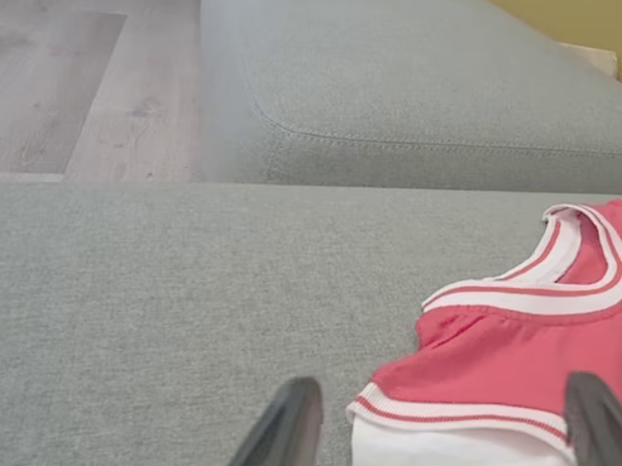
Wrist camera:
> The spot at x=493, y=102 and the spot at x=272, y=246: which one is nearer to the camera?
The spot at x=272, y=246
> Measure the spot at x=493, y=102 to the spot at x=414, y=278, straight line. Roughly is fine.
About 43 cm
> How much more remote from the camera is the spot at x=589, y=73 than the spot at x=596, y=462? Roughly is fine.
About 75 cm
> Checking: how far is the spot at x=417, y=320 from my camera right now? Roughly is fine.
About 25 cm
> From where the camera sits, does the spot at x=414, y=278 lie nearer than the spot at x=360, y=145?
Yep
